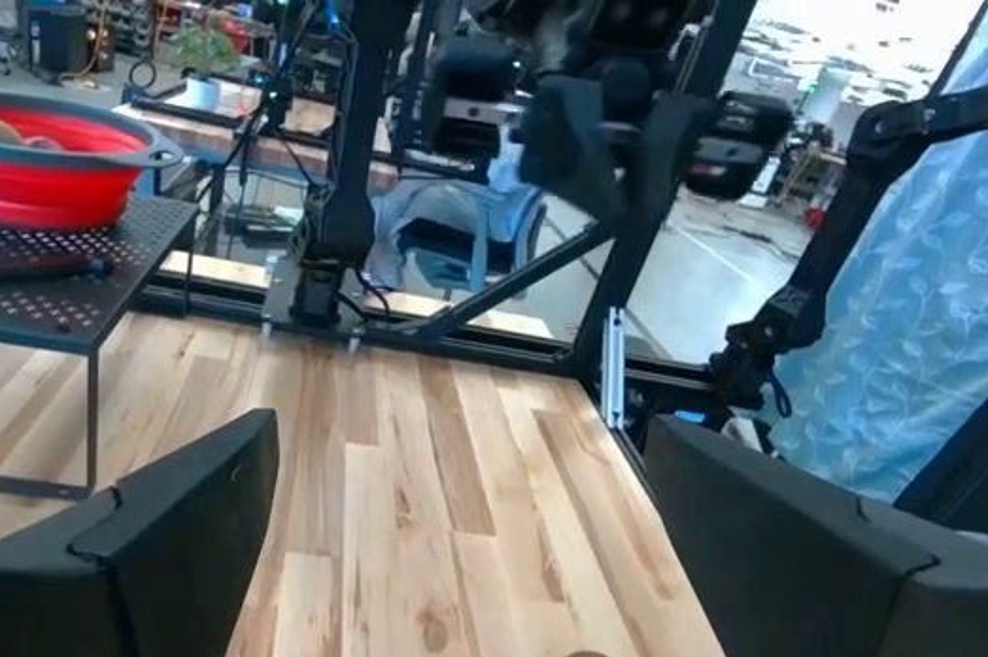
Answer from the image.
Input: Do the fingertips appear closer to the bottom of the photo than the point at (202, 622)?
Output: No.
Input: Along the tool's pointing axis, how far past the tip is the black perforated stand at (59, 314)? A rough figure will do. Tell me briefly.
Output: That'd be 12 inches.
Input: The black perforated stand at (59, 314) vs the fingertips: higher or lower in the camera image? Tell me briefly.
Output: The black perforated stand at (59, 314) is higher in the camera image.
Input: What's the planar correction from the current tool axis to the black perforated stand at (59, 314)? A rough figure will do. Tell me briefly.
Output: Go 10 inches left and 3 inches down.
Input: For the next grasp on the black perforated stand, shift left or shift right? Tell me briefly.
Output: Hmm, left.
